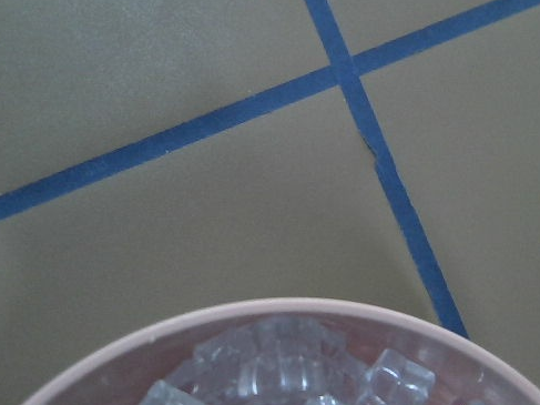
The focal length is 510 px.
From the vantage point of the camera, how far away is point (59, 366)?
0.22 m

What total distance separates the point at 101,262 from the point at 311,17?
0.480 ft

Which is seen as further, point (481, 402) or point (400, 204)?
point (400, 204)

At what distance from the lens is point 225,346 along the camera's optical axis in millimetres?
174

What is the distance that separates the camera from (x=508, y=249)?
237mm

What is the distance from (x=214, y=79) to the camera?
9.19 inches

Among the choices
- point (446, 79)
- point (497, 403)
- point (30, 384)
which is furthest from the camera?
point (446, 79)

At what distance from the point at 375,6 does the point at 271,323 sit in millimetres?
158

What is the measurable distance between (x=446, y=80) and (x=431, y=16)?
0.03 meters

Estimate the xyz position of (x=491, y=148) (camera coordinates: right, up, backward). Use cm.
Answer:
(10.4, 2.6, -24.0)

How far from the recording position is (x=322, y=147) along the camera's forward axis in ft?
0.77

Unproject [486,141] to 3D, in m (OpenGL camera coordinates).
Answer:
(0.101, 0.029, -0.240)

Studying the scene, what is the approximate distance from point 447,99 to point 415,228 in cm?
6.3

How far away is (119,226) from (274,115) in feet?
0.28

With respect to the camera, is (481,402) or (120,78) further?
(120,78)

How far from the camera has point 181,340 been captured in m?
0.17

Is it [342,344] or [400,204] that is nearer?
[342,344]

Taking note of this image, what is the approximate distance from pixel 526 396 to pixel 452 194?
11.6 cm

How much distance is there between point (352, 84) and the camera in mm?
238

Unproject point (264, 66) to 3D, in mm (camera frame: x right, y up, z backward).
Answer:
(-3, 63, -235)

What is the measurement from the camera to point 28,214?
22.4cm

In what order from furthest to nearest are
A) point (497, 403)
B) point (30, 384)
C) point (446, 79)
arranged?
point (446, 79) → point (30, 384) → point (497, 403)

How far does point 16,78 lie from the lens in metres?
0.23
